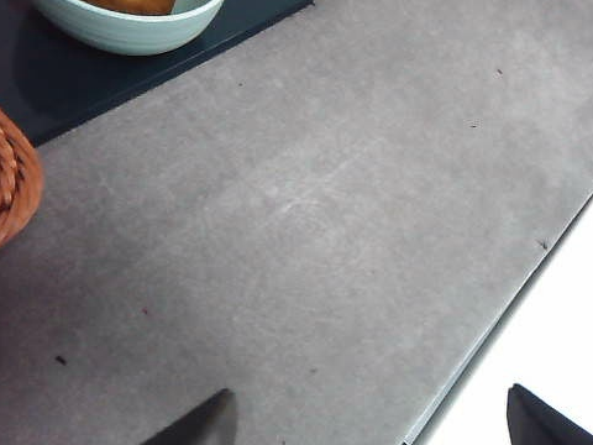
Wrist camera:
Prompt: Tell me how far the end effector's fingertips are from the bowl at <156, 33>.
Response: 10.1 inches.

